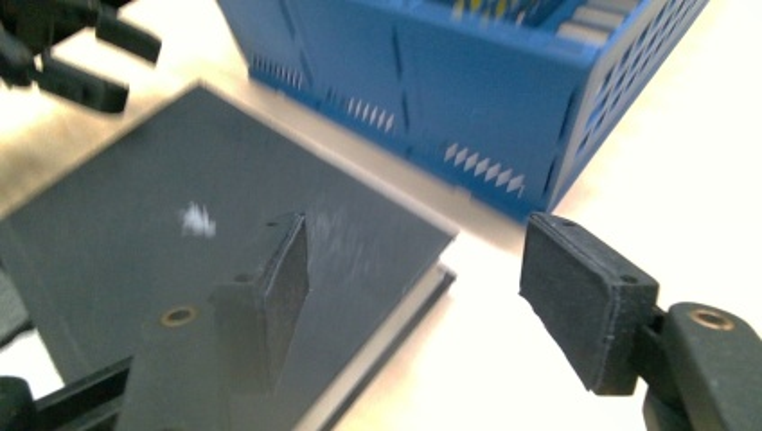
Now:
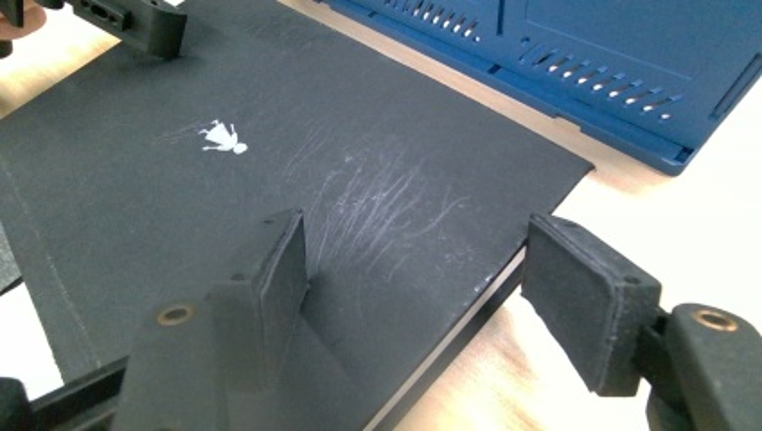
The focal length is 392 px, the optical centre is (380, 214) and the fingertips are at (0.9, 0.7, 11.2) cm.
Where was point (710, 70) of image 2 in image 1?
[535, 162]
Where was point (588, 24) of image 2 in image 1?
[460, 129]
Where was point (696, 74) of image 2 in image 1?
[528, 164]
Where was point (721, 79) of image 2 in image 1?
[542, 168]
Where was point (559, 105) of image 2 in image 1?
[454, 180]
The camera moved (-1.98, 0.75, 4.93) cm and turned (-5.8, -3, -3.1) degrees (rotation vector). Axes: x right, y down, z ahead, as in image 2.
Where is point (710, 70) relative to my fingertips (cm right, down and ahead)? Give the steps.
Match in image 1: (535, 162)
Lens distortion: small
Corrected for the turn = (535, 162) rotated by (5.8, 3, 3.1) degrees = (566, 129)
Shift in x = 566 - 710 = -144 px
Pixels from centre = 566 - 380 = 186 px
Depth = (focal length * move right - pixels from centre * move ahead) / shift = (392 * (-1.98) - 186 * 4.93) / (-144) = (-776.16 - 916.98) / (-144) = -1693.14 / (-144) = 11.8 cm
Right of the camera ~ 10.1 cm
Down from the camera ~ -4.3 cm
Offset = (right, down, depth) - fingertips = (10.1, -4.3, 11.8) - (0.9, 0.7, 11.2) = (9.2, -5.0, 0.6) cm
Between the fingers? no
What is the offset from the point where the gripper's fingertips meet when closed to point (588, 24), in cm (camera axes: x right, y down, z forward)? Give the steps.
Match in image 1: (460, 129)
Lens distortion: small
Corrected for the turn = (460, 129) rotated by (5.8, 3, 3.1) degrees = (490, 90)
Shift in x = 490 - 588 = -98 px
Pixels from centre = 490 - 380 = 110 px
Depth = (focal length * move right - pixels from centre * move ahead) / shift = (392 * (-1.98) - 110 * 4.93) / (-98) = (-776.16 - 542.3) / (-98) = -1318.46 / (-98) = 13.5 cm
Right of the camera = (x - centre x) * depth / focal length = (588 - 380) * 13.5 / 392 = 7.2 cm
Down from the camera = (y - centre y) * depth / focal length = (24 - 214) * 13.5 / 392 = -6.5 cm
Offset = (right, down, depth) - fingertips = (7.2, -6.5, 13.5) - (0.9, 0.7, 11.2) = (6.3, -7.2, 2.3) cm
Between the fingers? no
